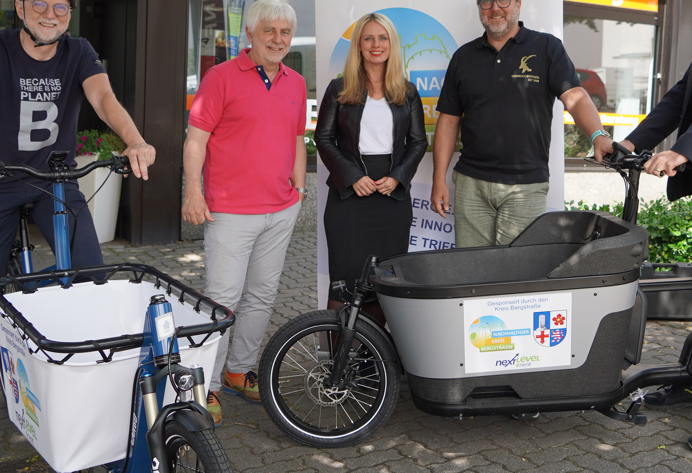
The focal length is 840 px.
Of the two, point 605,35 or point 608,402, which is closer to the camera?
point 608,402

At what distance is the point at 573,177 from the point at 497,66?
6.47 m

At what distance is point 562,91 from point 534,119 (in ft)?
0.62

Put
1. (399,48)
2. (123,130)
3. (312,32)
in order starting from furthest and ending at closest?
(312,32)
(399,48)
(123,130)

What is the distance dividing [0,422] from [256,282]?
1281mm

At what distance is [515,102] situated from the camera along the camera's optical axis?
4.04m

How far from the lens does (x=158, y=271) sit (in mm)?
2829

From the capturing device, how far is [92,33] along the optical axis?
8317 millimetres

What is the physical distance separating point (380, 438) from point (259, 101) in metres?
1.59

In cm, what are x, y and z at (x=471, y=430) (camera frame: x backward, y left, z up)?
(-386, -57, -87)

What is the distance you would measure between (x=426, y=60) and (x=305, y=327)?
192 cm

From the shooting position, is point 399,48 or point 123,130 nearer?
point 123,130

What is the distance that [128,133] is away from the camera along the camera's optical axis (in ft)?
10.7

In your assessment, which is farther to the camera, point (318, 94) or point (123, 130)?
point (318, 94)

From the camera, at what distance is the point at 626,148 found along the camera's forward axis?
3.59 meters

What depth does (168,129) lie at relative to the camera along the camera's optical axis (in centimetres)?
765

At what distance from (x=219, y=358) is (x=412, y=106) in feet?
5.00

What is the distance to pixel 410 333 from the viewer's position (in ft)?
11.1

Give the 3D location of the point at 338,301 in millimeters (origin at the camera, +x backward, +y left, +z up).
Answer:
(-4172, 36, -316)

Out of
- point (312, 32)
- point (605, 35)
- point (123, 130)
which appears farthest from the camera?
point (605, 35)

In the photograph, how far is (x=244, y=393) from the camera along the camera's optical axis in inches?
163

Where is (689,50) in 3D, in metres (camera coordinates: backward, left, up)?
(-10.70, -4.49, 2.42)

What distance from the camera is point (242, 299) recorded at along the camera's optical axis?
410 centimetres
